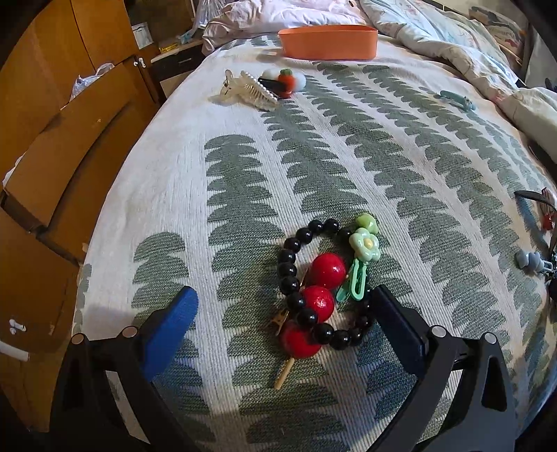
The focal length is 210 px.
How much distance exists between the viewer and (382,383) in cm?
7.6

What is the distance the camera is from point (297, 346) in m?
0.083

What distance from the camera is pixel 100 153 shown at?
0.625m

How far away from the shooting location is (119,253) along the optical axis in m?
0.135

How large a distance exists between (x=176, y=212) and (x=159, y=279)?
5.0 centimetres

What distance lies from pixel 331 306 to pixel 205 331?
0.218 feet

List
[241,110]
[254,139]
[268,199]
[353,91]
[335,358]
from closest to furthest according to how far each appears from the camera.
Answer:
[335,358] < [268,199] < [254,139] < [241,110] < [353,91]

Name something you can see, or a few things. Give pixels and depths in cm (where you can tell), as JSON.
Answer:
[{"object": "black bead bracelet", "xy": [292, 279]}, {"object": "green flower clip", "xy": [360, 264], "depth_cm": 10.5}, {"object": "bedspread", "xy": [243, 167], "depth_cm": 16.3}, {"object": "orange tray", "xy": [329, 41]}]

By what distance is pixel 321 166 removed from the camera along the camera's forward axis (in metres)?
0.159

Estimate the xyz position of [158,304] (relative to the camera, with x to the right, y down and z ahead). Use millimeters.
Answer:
(-72, 46, 108)

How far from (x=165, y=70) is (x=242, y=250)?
1.576 m

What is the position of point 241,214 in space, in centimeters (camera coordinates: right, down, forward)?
(-2.5, -0.8, 13.8)

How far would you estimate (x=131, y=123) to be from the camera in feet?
2.669

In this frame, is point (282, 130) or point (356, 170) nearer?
point (356, 170)

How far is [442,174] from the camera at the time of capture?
14.0cm

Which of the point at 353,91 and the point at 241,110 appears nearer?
the point at 241,110

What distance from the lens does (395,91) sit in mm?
225

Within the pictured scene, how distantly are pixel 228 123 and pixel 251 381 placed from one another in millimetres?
220
